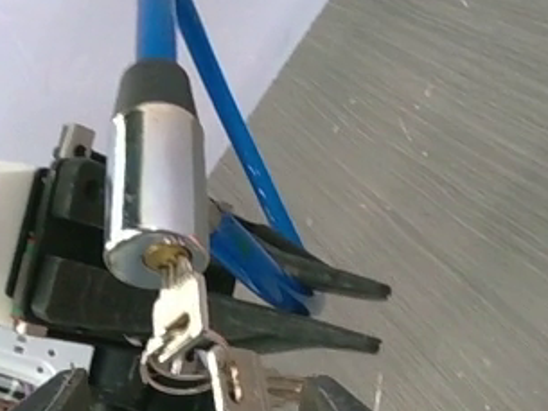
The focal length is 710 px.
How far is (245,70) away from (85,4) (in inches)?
8.68

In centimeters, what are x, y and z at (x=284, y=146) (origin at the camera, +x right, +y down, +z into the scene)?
(1.1, -6.4, 81.4)

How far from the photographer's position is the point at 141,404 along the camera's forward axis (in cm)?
66.8

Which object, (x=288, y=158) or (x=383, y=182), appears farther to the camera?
(x=288, y=158)

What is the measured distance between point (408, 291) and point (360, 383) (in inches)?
3.41

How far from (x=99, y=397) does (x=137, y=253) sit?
1.724 ft

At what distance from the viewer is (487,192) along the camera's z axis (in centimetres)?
58.2

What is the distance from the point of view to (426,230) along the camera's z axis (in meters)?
0.610

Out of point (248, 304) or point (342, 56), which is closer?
point (248, 304)

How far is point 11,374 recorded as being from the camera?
0.617 meters

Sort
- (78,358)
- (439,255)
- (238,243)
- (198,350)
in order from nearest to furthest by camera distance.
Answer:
(198,350) → (238,243) → (439,255) → (78,358)

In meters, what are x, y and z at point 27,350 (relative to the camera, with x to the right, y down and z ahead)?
(-0.222, 0.131, 0.611)

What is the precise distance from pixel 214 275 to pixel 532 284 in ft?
1.021

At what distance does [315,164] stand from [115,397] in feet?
1.037

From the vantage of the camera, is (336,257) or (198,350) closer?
(198,350)

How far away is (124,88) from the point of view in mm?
183

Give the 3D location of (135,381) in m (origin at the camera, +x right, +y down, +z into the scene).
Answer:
(-0.132, 0.167, 0.650)

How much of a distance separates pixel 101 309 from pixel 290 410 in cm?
43.0

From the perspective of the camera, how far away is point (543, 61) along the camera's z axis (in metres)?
0.598

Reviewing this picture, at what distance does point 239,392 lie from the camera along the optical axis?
0.160 m

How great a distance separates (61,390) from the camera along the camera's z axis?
0.121m

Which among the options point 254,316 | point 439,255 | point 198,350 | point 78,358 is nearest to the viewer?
point 198,350

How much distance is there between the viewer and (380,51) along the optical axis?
0.760 m
